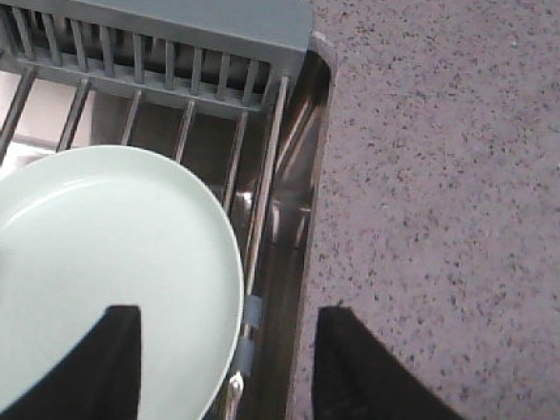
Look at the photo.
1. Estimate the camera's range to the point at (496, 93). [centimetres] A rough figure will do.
36 centimetres from the camera.
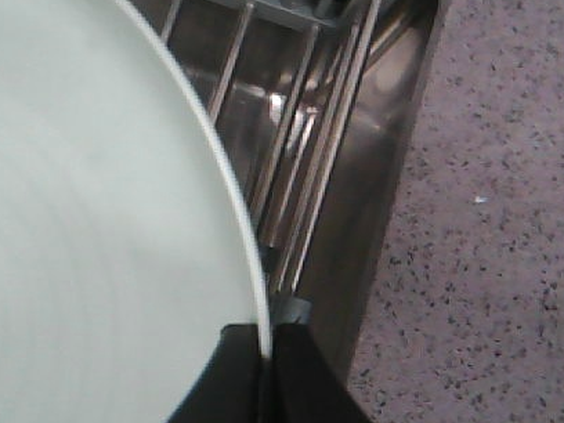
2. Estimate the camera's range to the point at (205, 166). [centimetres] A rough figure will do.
14 centimetres from the camera.
